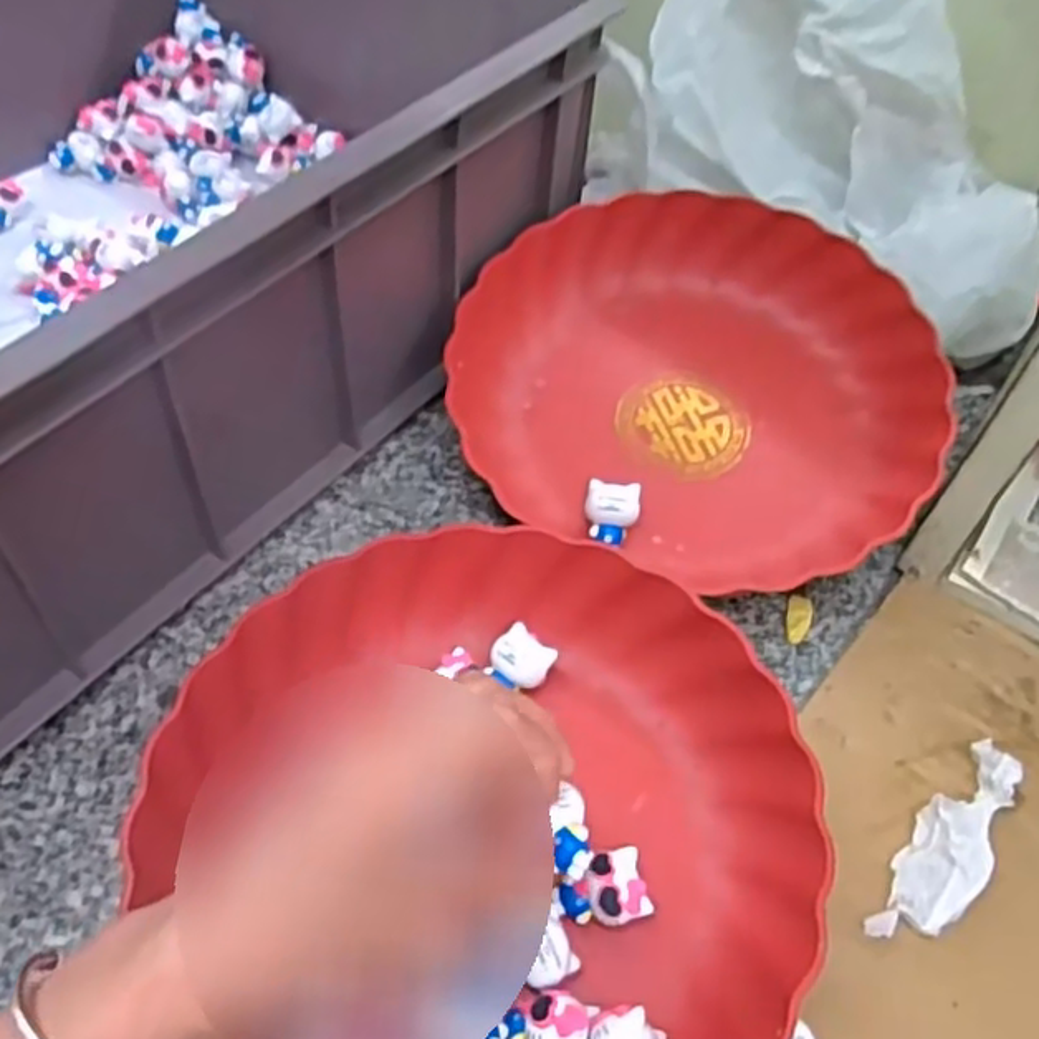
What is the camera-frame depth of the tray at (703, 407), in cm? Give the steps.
Edges: (445, 392), (953, 392)
Real span parallel to the image plane ≈ 26.5 cm
Span in the image = 953 - 445 = 508 px
Focal length ≈ 990 px
Distance from the camera = focal length * real span / span in the image = 990 * 26.5 / 508 = 51.6 cm
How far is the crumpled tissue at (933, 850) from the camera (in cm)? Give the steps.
Edges: (987, 738), (877, 938)
Real span parallel to the image plane ≈ 8.9 cm
Span in the image = sqrt((987 - 877)^2 + (938 - 738)^2) = 228 px
Distance from the camera = focal length * real span / span in the image = 990 * 8.9 / 228 = 38.6 cm
